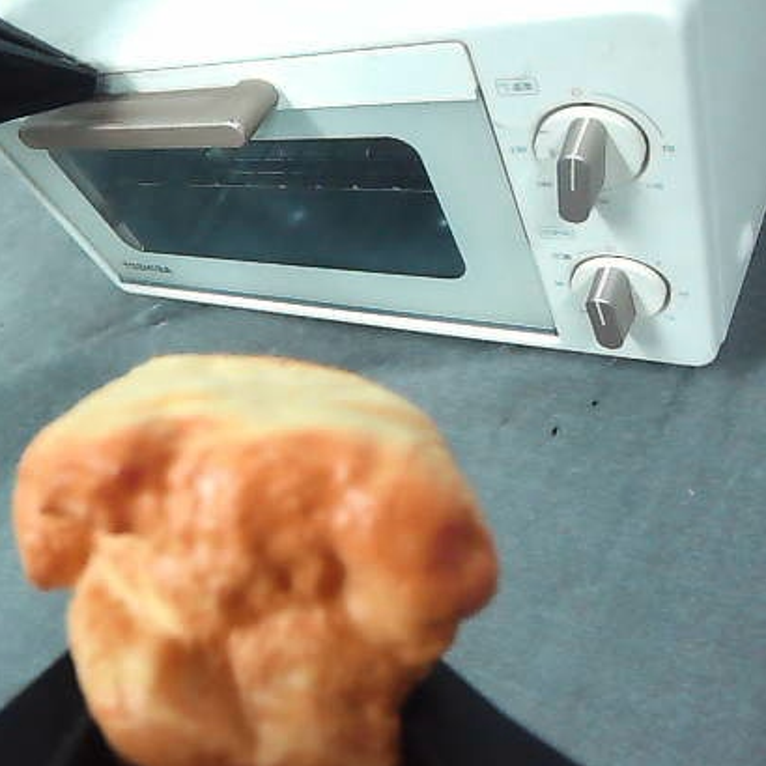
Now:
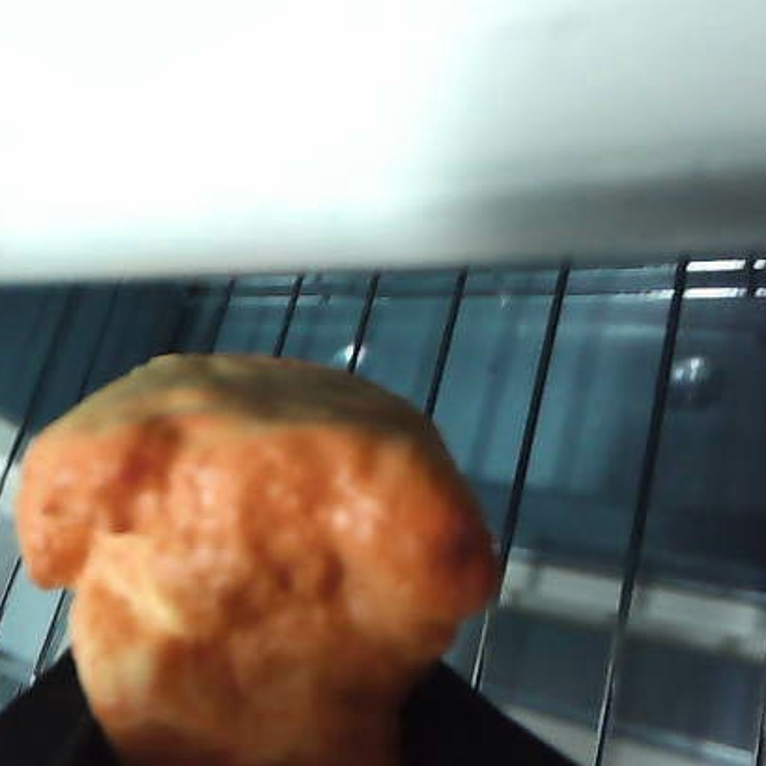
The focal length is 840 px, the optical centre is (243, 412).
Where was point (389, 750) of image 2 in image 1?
on the gripper
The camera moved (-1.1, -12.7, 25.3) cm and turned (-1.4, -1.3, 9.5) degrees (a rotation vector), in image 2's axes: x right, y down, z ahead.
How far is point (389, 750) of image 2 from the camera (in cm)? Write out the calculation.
Match in image 1: it moves with the camera, so can't triangulate
Estimated depth ≈ 8.0 cm
